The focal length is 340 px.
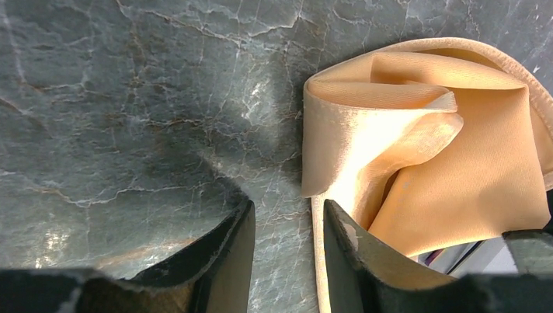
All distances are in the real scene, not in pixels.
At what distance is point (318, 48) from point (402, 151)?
5.8cm

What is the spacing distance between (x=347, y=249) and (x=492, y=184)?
0.334 ft

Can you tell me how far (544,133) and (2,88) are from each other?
20.0 cm

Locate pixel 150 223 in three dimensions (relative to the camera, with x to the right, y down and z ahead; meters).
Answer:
(-0.047, 0.025, 0.125)

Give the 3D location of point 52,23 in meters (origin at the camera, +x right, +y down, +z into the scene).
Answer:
(-0.051, -0.030, 0.079)

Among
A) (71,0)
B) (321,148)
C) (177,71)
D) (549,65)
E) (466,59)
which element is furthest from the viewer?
(549,65)

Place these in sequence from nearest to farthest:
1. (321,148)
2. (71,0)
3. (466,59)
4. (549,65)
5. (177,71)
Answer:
(71,0) < (177,71) < (321,148) < (466,59) < (549,65)

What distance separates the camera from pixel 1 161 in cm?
8.8

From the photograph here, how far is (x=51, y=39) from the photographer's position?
0.080 meters

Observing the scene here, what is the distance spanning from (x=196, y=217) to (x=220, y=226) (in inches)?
1.24

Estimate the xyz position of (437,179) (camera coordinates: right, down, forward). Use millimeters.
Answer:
(78, 11, 158)

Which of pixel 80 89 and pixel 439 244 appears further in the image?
pixel 439 244

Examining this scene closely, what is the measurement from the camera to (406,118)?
12.0 cm

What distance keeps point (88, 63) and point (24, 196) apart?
0.138ft

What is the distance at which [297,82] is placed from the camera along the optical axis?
0.423 ft

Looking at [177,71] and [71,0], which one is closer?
[71,0]

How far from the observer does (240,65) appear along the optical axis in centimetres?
11.1

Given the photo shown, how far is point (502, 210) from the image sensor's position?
14.8cm

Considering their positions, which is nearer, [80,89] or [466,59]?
[80,89]

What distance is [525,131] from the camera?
0.144 metres

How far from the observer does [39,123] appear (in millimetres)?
88

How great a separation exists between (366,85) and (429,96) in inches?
0.94

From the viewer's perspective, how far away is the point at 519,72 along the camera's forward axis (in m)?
0.146
